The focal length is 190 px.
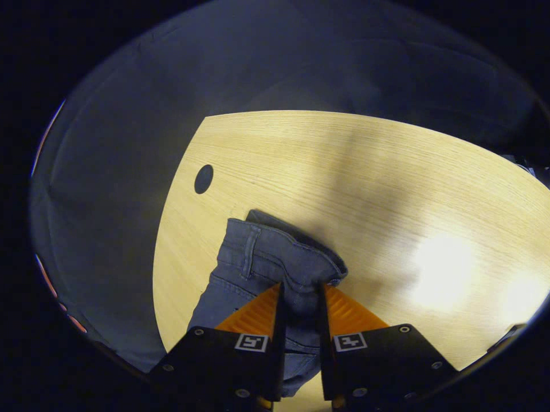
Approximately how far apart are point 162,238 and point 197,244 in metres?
0.158

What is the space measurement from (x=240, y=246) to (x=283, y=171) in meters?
0.108

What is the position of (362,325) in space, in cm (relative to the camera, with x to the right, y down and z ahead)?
(4.3, 7.1, 6.8)

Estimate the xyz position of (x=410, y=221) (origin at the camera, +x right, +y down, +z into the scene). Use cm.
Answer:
(11.4, 1.5, 12.4)

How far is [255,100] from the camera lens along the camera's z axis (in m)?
0.404

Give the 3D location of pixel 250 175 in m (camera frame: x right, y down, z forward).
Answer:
(-0.032, -0.045, 0.236)

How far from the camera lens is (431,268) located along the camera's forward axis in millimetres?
103

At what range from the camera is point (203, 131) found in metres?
0.358

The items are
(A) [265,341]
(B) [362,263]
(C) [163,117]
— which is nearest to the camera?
(A) [265,341]

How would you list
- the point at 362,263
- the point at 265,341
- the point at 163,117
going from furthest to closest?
1. the point at 163,117
2. the point at 362,263
3. the point at 265,341

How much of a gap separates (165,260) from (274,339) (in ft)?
1.212

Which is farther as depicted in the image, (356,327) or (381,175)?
(381,175)

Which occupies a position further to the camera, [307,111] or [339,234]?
[307,111]

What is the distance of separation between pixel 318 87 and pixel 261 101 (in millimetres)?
178

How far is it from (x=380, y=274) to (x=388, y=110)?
66.4 centimetres

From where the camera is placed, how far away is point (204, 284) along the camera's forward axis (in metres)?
0.243

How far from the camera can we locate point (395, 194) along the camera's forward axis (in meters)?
0.137

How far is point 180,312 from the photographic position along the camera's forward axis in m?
0.278

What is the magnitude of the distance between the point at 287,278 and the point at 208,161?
0.261m

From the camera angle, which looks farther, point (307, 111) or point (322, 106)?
point (322, 106)

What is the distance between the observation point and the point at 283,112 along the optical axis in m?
0.239

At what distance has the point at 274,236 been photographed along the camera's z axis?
0.175m

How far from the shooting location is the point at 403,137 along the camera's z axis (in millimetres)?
142
